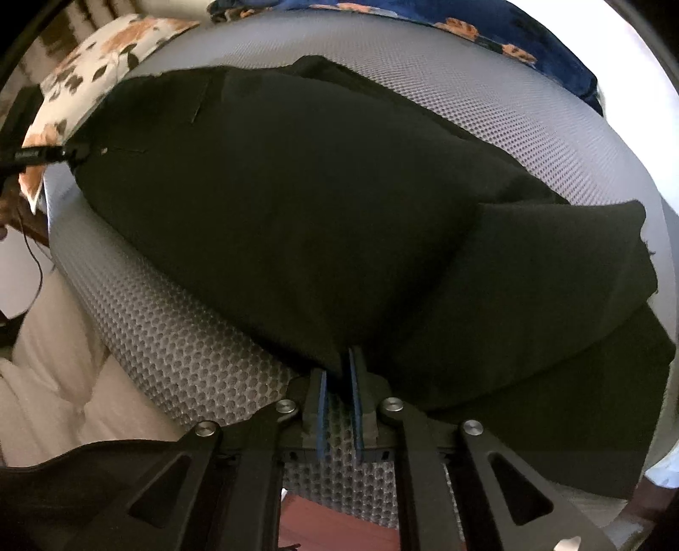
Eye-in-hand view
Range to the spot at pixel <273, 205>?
about 135 millimetres

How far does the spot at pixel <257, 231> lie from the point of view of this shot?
about 133 millimetres

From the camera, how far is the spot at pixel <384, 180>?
about 131 millimetres

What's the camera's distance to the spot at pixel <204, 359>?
about 122 millimetres

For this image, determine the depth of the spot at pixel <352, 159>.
about 136 millimetres

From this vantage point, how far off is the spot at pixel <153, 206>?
about 146 millimetres

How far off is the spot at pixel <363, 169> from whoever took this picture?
about 134 millimetres

